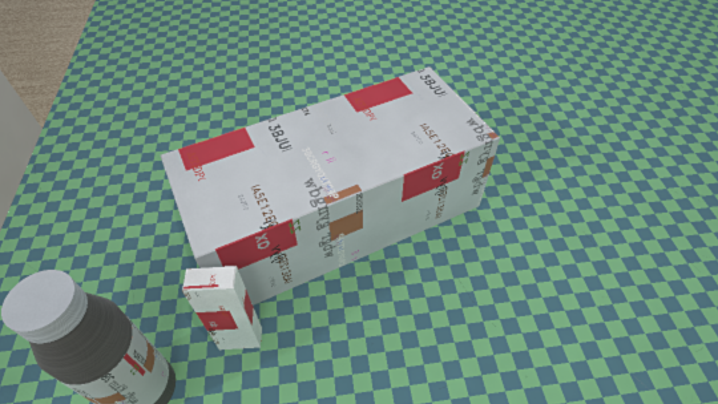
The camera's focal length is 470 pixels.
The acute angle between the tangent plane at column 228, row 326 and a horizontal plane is 90°.
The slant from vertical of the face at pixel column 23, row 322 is 90°.
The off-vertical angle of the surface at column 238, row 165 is 90°.
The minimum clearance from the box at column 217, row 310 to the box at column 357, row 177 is 10 millimeters.
